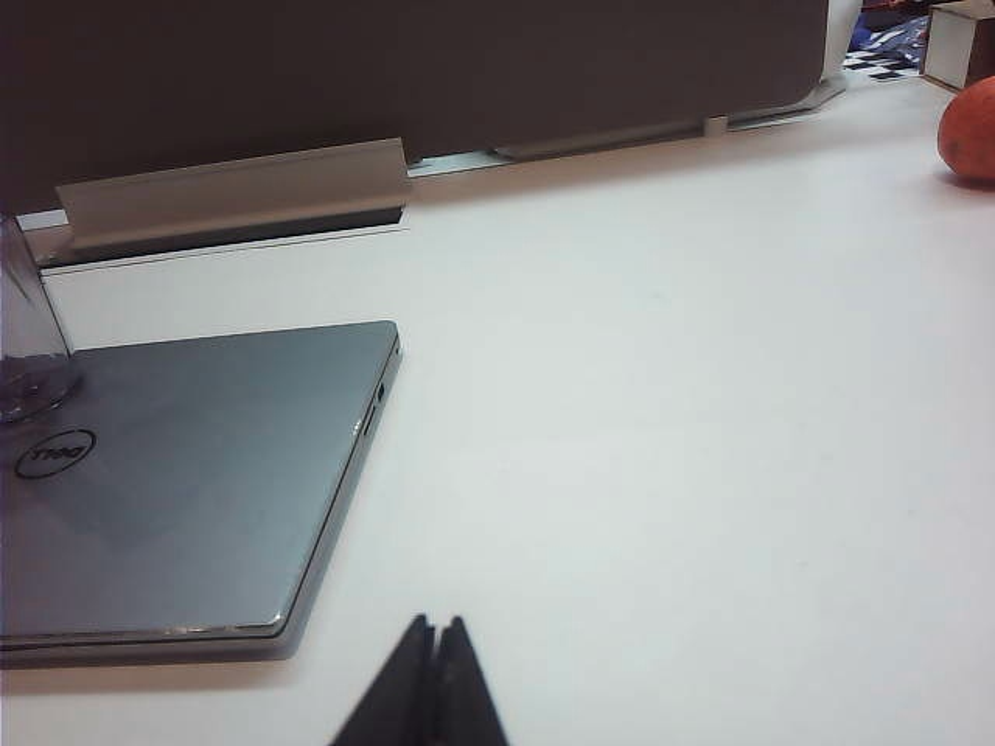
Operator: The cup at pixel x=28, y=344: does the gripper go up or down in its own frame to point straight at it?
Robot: Down.
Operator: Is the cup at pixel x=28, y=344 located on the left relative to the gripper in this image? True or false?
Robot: True.
